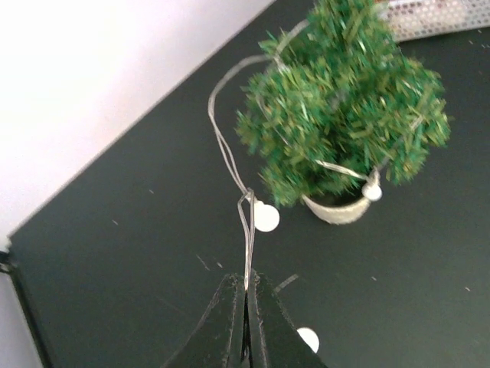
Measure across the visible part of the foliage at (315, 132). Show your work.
Physical size ~ 16.1 cm
Edges: (263, 180), (402, 55)
Size in pixels = sqrt((402 - 263)**2 + (180 - 55)**2) = 187 px
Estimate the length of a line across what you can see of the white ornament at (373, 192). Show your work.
Physical size ~ 1.8 cm
Edges: (362, 192), (381, 192)
Size in pixels = 381 - 362 = 19 px
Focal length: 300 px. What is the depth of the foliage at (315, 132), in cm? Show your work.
Distance = focal length * physical size / size in pixels = 300 * 16.1 / 187 = 25.8 cm
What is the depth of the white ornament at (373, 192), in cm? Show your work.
Distance = focal length * physical size / size in pixels = 300 * 1.8 / 19 = 28.4 cm
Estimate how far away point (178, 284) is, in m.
0.45
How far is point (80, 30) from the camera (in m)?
0.50
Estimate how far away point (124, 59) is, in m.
0.58
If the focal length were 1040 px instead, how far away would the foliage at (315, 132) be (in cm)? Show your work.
Distance = focal length * physical size / size in pixels = 1040 * 16.1 / 187 = 89.5 cm
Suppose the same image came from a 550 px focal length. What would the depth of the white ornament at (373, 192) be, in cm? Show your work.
Distance = focal length * physical size / size in pixels = 550 * 1.8 / 19 = 52.1 cm
